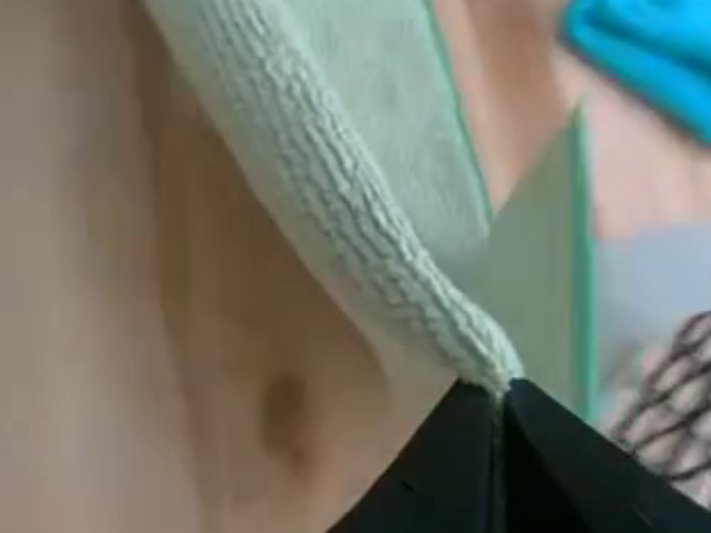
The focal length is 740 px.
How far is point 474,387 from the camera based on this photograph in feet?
0.330

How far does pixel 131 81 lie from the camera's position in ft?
0.864

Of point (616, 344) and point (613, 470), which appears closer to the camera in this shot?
point (613, 470)

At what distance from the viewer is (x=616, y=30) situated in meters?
0.356

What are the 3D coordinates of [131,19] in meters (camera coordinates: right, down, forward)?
(-0.078, -0.087, 0.272)

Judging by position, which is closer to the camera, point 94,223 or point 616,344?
point 94,223

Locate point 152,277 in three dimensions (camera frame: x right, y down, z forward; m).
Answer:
(-0.064, 0.004, 0.241)

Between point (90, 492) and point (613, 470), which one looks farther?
point (90, 492)

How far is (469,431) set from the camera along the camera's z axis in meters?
0.085

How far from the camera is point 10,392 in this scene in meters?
0.215

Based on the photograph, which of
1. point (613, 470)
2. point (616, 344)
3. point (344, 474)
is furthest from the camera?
point (616, 344)

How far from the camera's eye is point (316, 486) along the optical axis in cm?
23.6

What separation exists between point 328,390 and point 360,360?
1.6cm

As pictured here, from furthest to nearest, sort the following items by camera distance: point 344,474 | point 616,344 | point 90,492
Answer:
point 616,344 → point 344,474 → point 90,492

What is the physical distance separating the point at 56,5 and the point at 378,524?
0.250 metres

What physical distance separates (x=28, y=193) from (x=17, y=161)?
0.037 feet

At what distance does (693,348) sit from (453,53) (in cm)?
16.9

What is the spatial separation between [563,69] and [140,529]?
0.270 metres

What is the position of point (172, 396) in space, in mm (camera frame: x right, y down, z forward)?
(-55, 40, 230)

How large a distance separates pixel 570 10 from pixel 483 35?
5.0 cm

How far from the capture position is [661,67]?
0.364m

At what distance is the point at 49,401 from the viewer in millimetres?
217

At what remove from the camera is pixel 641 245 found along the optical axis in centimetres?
32.8
